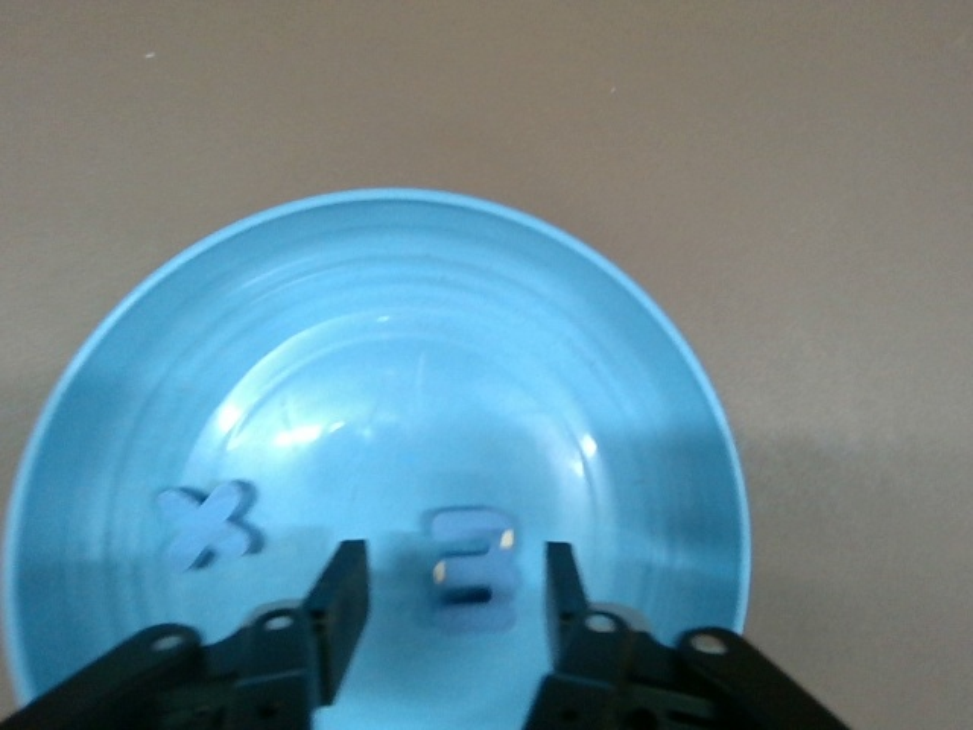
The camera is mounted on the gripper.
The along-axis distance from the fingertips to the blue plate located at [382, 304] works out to 2.5 cm.
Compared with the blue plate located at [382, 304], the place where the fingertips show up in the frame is lower.
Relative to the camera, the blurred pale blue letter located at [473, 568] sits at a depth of 17.7 cm.
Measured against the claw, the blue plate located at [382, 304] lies left.
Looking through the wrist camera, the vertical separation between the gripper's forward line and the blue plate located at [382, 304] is 8.1 cm up.
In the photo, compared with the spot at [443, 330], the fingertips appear lower.
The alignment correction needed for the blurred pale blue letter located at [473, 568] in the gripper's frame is 0.5 cm to the right and 0.2 cm up.
